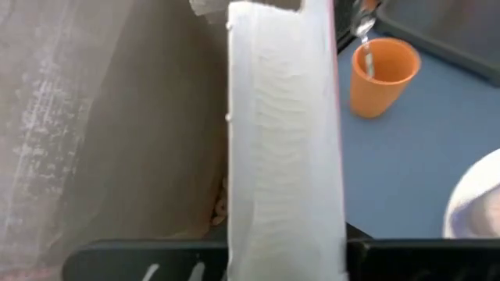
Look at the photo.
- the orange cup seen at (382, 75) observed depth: 37.2 cm
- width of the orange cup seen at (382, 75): 8.1 cm
